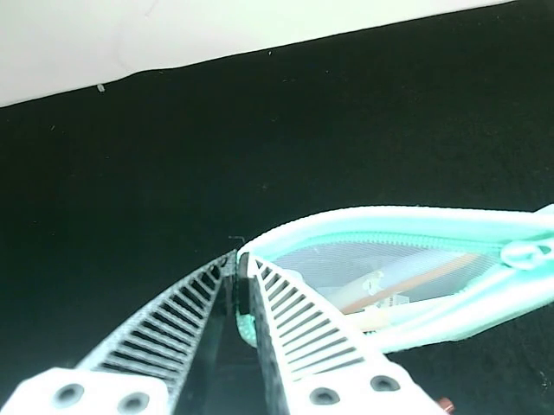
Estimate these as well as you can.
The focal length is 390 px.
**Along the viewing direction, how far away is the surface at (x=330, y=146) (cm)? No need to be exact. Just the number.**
27

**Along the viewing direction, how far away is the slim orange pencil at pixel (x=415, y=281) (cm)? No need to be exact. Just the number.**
17

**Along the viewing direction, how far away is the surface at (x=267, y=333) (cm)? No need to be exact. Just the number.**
10

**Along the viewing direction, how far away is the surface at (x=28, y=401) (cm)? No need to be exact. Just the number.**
7

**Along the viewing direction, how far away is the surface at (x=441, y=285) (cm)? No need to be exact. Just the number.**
16

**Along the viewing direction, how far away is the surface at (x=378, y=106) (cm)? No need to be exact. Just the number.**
27

